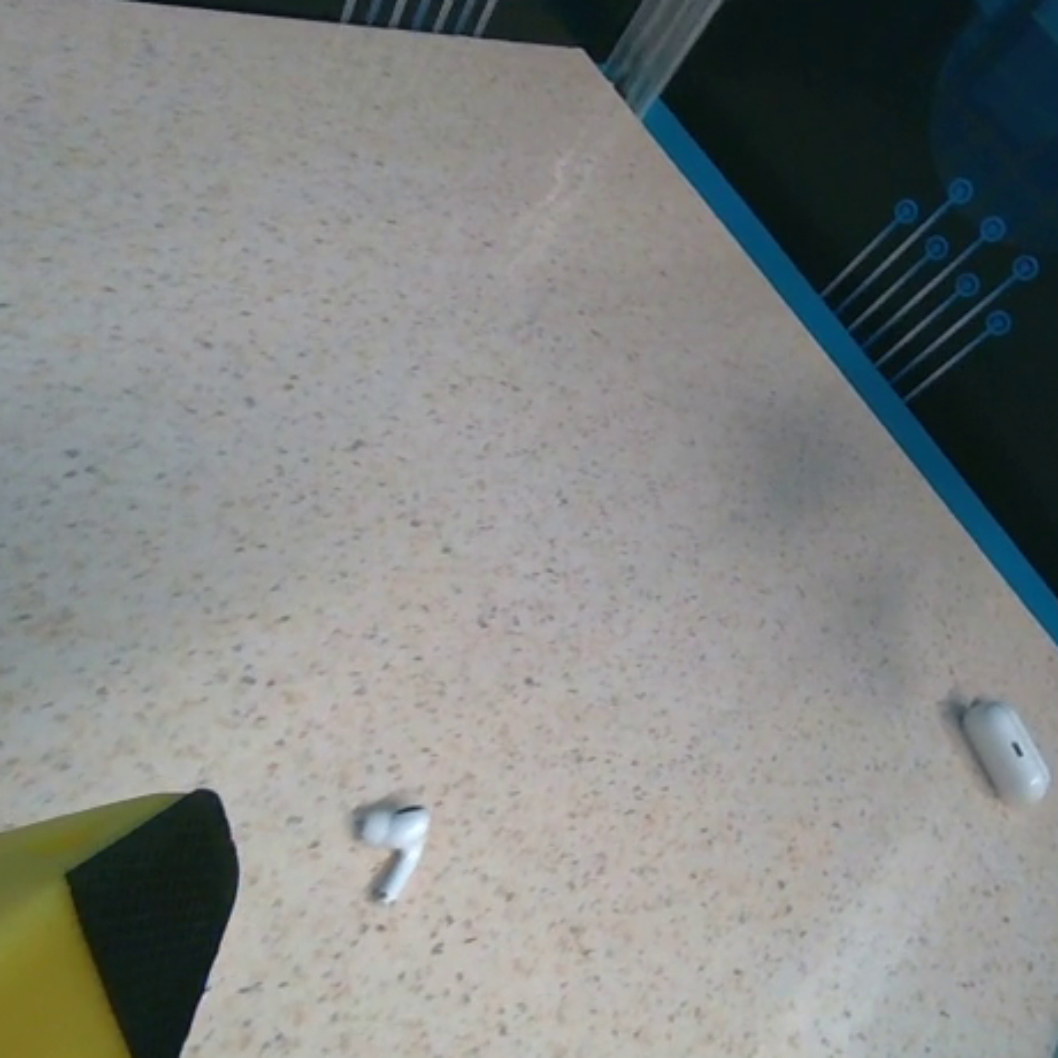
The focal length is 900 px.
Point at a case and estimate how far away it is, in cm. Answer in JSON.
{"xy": [1003, 750], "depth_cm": 50.5}
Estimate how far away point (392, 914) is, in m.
0.300
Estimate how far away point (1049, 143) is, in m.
0.604
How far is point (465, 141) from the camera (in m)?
0.563
